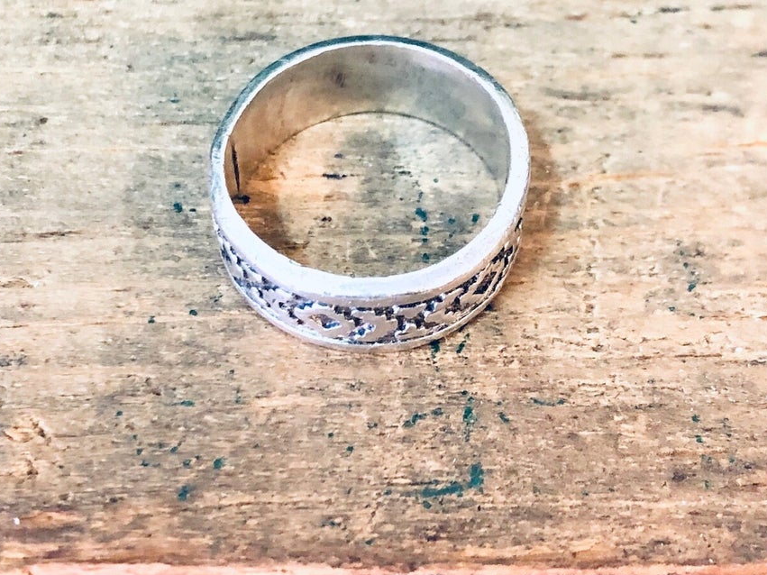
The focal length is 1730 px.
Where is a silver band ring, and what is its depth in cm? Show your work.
Pixel: (356, 94)
Edge pixels: (353, 346), (385, 36)
Size in pixels = sqrt((385 - 353)^2 + (346 - 36)^2) = 312 px
True size ≈ 2.0 cm
Distance from the camera = focal length * true size / size in pixels = 1730 * 2.0 / 312 = 11.1 cm
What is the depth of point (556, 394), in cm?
10.8
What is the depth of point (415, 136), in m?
0.121
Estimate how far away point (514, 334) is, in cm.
11.0
